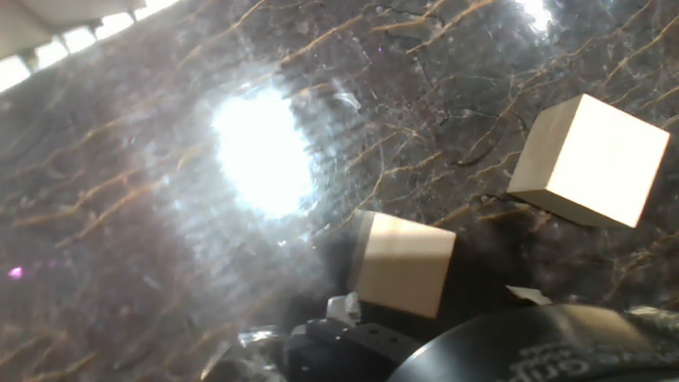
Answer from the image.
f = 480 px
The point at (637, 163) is 5.8 centimetres above the table.
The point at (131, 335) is 0.0 centimetres above the table.
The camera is 31.9 centimetres above the table.
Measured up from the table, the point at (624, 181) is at 5.8 centimetres.
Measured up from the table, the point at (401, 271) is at 4.9 centimetres.
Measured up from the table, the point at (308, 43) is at 0.0 centimetres.
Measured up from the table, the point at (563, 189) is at 5.7 centimetres.
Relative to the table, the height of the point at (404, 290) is 4.8 centimetres.
